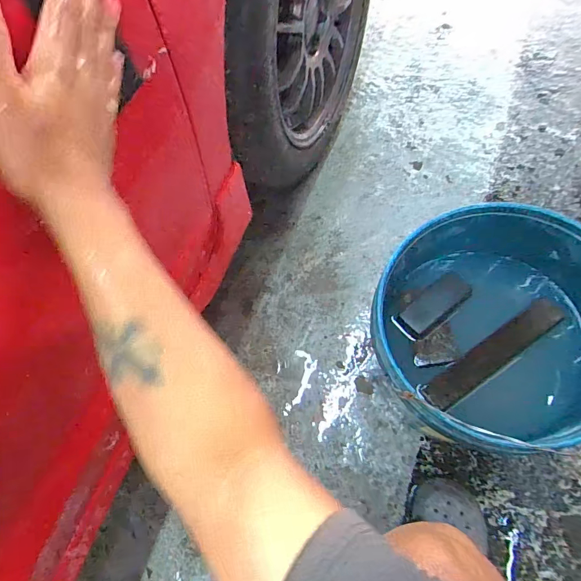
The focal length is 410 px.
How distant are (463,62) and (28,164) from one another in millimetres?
1172

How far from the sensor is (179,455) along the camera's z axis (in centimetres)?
27.7

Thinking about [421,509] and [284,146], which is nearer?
[421,509]

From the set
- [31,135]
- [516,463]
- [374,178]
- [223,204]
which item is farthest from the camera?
[374,178]

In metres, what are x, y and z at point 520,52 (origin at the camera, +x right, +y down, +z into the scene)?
(0.597, -0.613, 1.135)

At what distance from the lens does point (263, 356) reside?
83.8cm

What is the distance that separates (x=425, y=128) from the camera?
1049mm

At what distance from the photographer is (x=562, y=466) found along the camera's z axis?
2.304 feet

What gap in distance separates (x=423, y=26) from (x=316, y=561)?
1350 mm

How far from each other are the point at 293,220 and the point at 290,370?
13.65 inches

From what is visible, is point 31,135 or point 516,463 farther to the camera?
point 516,463

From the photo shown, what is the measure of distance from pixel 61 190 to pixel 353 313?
651 mm

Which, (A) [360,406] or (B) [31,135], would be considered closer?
(B) [31,135]

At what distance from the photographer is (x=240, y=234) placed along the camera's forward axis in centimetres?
73.7

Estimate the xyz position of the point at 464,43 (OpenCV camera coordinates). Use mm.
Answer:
(460, -650, 1158)

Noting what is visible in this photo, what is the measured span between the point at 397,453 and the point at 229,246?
19.05 inches

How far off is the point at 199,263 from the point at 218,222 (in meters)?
0.071

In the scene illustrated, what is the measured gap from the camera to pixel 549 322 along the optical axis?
0.602m

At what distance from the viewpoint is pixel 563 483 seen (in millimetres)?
700

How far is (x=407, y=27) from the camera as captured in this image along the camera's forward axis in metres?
1.189

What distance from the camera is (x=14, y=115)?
0.257m

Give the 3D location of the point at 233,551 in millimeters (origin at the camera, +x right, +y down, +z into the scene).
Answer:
(-38, 174, 258)

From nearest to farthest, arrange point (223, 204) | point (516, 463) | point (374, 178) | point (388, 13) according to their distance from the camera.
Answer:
1. point (223, 204)
2. point (516, 463)
3. point (374, 178)
4. point (388, 13)
